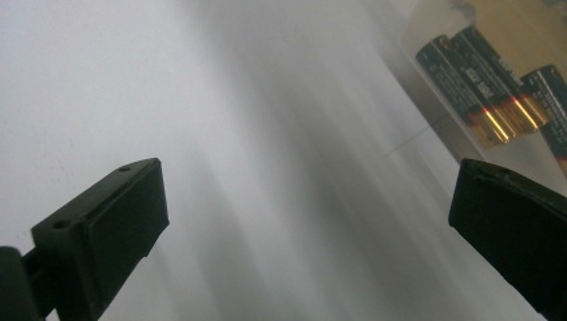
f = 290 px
Estimate the camera's range to the spot at pixel [522, 118]. -> around 10.9 cm
Can you tell how far the spot at pixel [281, 113] is from the camera? -> around 14.0 cm
Work out how far the batteries seen at [496, 94] is from the camera's viewpoint. -> around 11.0 cm
Which has the larger distance to the camera, the spot at pixel [245, 269] or the spot at pixel [376, 142]? -> the spot at pixel [376, 142]
Give me the range from the camera to the spot at pixel [232, 266]. -> around 11.8 cm
